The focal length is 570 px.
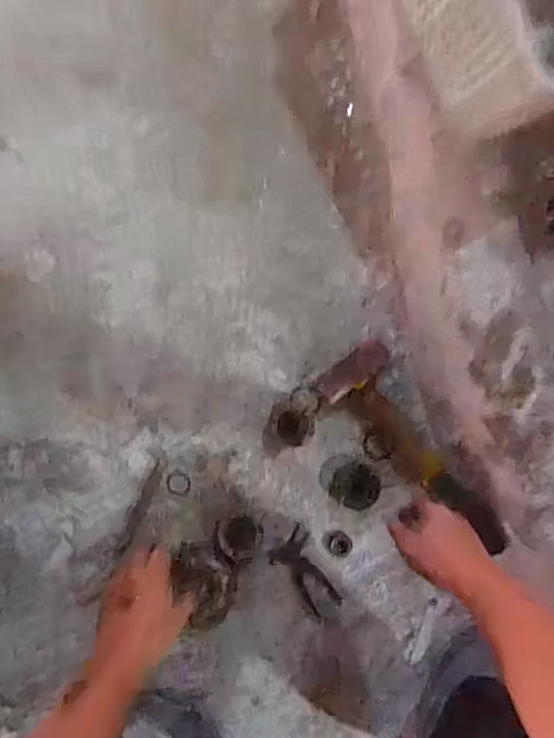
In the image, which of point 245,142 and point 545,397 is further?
point 245,142

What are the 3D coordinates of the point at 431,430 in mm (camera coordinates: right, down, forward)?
(231, 92, 859)

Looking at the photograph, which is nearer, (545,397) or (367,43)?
(545,397)

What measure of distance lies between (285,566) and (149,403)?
0.307m

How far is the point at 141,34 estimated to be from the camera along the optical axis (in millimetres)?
828

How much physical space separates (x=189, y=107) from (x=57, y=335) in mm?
380

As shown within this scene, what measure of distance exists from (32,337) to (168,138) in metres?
0.342

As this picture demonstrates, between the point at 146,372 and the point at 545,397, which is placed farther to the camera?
the point at 146,372

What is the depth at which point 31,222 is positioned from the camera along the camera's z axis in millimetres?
817

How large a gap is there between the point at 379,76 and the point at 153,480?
66.5 cm

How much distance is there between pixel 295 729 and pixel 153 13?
3.425 feet

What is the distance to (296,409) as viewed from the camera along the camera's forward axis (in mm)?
839

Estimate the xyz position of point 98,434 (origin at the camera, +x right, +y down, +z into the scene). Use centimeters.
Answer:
(-25.3, 9.3, 81.3)

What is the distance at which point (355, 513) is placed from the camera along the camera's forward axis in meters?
0.842

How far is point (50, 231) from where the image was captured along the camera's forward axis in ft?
2.696

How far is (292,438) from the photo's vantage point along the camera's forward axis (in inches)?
32.99

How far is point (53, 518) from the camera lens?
79.3 centimetres

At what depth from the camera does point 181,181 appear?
83.3cm

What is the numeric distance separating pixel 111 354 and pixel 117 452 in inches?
5.51

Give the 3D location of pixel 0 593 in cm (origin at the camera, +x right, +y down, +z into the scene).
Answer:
(-36.5, 29.6, 75.6)

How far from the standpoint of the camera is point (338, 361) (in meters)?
0.850
